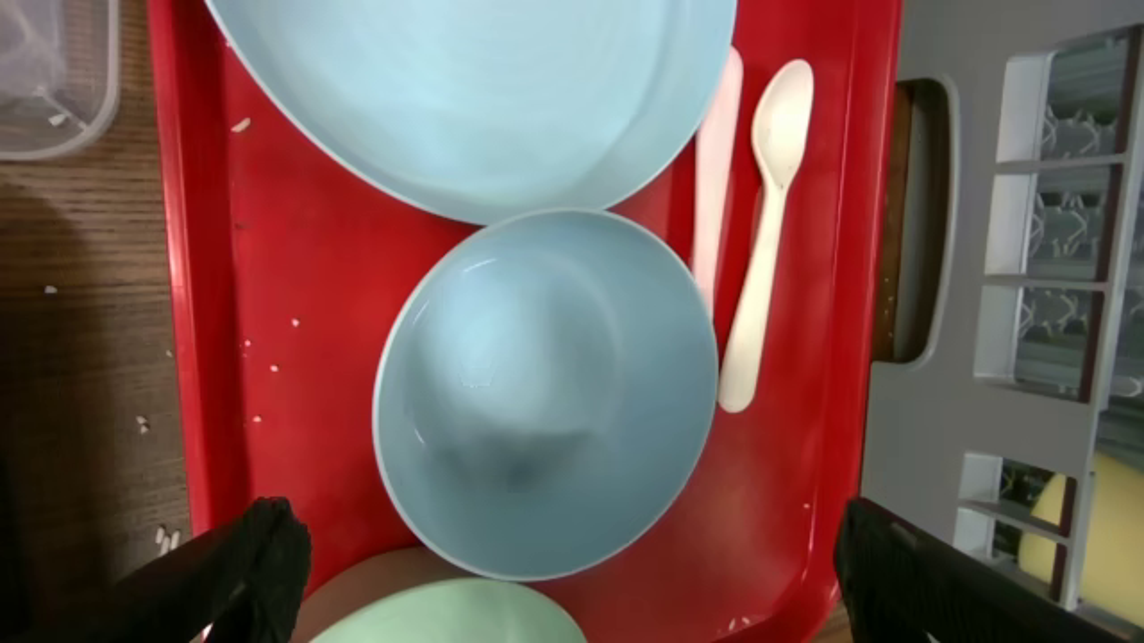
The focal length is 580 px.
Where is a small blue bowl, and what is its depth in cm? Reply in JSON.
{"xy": [549, 367], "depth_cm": 22.1}
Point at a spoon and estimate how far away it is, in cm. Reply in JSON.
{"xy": [780, 124], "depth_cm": 25.5}
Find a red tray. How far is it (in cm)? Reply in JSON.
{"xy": [299, 247], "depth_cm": 18.3}
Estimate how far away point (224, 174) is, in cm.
17.0
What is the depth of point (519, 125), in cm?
20.8
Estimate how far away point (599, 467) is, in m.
0.222
